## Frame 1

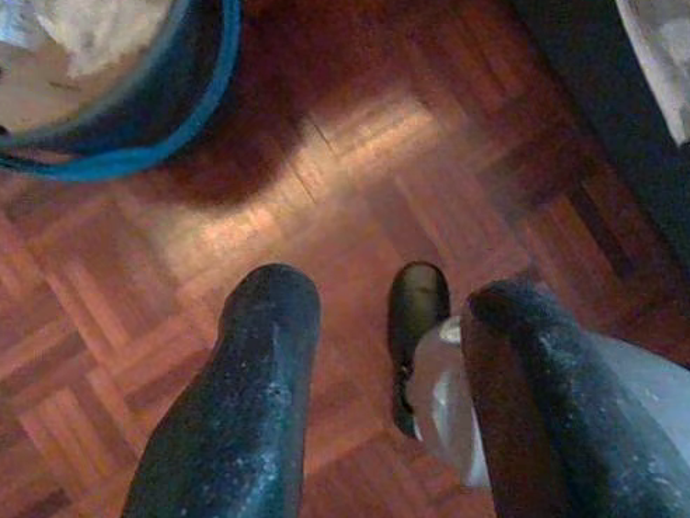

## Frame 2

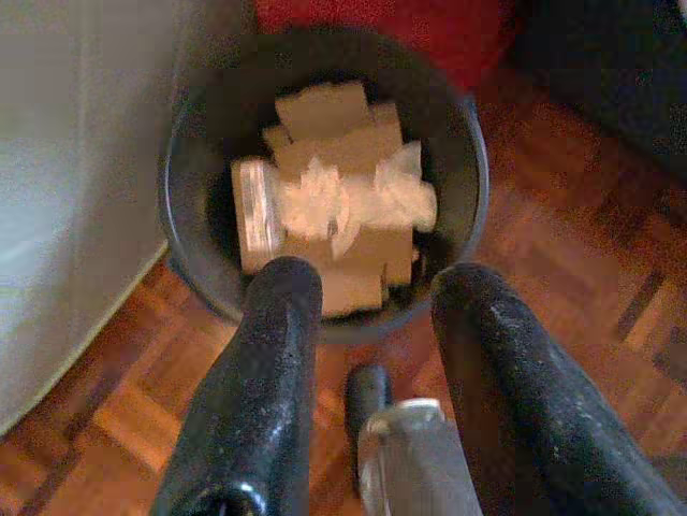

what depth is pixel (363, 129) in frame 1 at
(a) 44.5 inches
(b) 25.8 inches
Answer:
(b)
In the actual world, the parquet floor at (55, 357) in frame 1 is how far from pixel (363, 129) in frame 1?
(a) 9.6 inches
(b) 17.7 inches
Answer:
(b)
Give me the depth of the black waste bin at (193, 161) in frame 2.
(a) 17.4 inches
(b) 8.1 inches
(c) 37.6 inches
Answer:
(a)
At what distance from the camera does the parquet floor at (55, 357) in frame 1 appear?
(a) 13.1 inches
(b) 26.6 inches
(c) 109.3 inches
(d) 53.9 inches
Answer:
(b)
